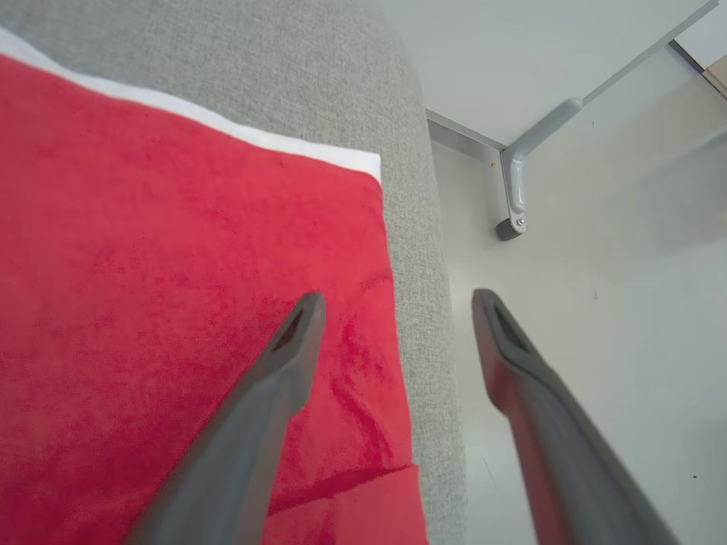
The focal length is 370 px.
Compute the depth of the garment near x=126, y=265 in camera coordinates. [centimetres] 13 cm
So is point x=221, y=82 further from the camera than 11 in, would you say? No
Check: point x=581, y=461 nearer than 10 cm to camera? Yes
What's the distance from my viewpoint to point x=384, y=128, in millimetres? 218 mm
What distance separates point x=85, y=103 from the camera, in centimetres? 13 cm
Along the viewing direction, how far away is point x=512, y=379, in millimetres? 79 mm
